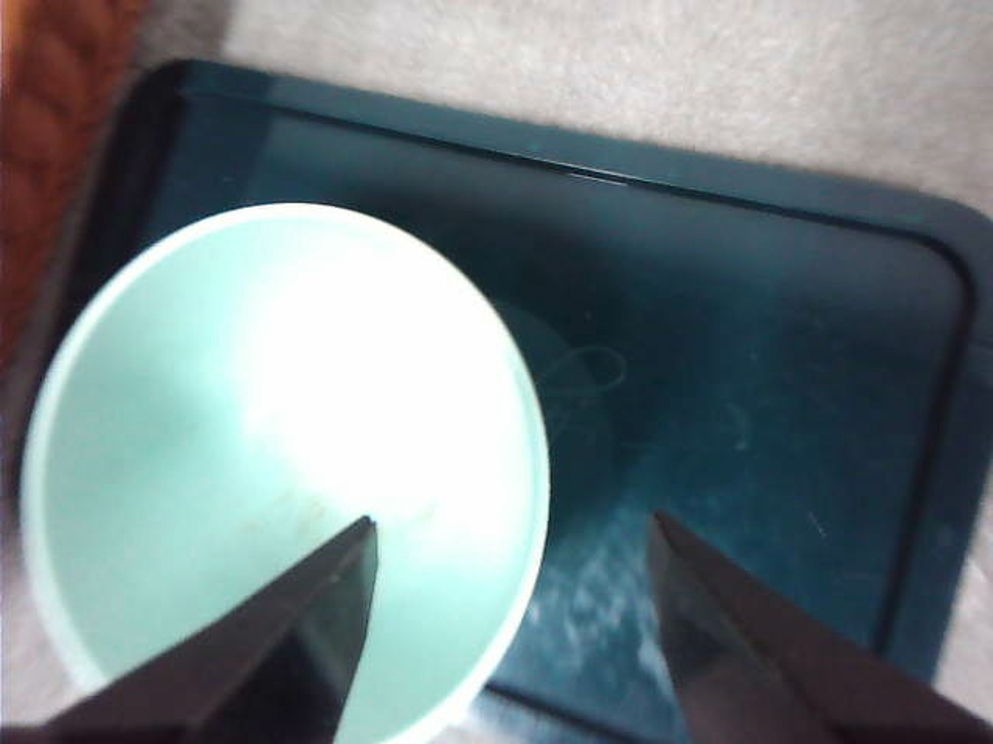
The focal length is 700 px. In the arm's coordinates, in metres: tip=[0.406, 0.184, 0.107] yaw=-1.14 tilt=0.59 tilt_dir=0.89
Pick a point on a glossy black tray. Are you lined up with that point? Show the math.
Glossy black tray: at (753, 341)
Going straight down, the gripper lands at: (533, 532)
Gap right in the picture: about 0.045 m
Gap up in the picture: about 0.047 m
Picture right, in the arm's axes = (cos(yaw), sin(yaw)) = (cos(-1.14), sin(-1.14)) = (0.418, -0.909)
Picture up, in the arm's axes = (-sin(yaw), cos(yaw)) = (0.909, 0.418)
Move = gap right * picture right + gap up * picture up = 0.045 * (0.418, -0.909) + 0.047 * (0.909, 0.418) = (0.062, -0.021) m
Goal = tip + move = (0.406, 0.184) + (0.062, -0.021) = (0.468, 0.163) m
Distance to move = sqrt(0.062^2 + (-0.021)^2) = 0.065 m
Lined up (within 0.02 m)? 0.065 >= 0.02, so no
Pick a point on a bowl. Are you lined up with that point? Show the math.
Bowl: at (287, 372)
Going straight down, the gripper lands at: (533, 532)
Gap right in the picture: about -0.082 m
Gap up in the picture: about 0.040 m
Picture right, in the arm's axes = (cos(yaw), sin(yaw)) = (cos(-1.14), sin(-1.14)) = (0.418, -0.909)
Picture up, in the arm's axes = (-sin(yaw), cos(yaw)) = (0.909, 0.418)
Move = gap right * picture right + gap up * picture up = -0.082 * (0.418, -0.909) + 0.040 * (0.909, 0.418) = (0.002, 0.091) m
Goal = tip + move = (0.406, 0.184) + (0.002, 0.091) = (0.408, 0.275) m
Distance to move = sqrt(0.002^2 + 0.091^2) = 0.091 m
Lined up (within 0.02 m)? 0.091 >= 0.02, so no
